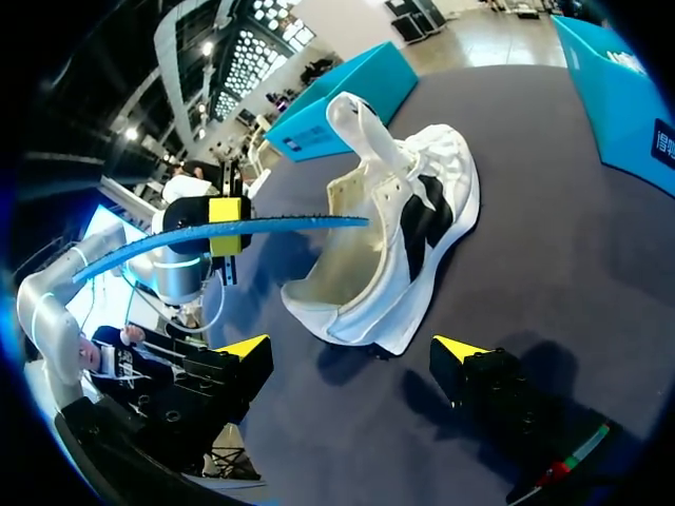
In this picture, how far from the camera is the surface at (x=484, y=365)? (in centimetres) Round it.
About 7 centimetres.
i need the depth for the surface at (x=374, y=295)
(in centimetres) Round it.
Roughly 16 centimetres from the viewpoint.
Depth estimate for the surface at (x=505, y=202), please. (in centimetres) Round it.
Somewhere near 20 centimetres.
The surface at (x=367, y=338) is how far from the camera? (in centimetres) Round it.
18 centimetres from the camera.
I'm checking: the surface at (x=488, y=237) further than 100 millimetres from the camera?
yes
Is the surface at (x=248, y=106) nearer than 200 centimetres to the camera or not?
no
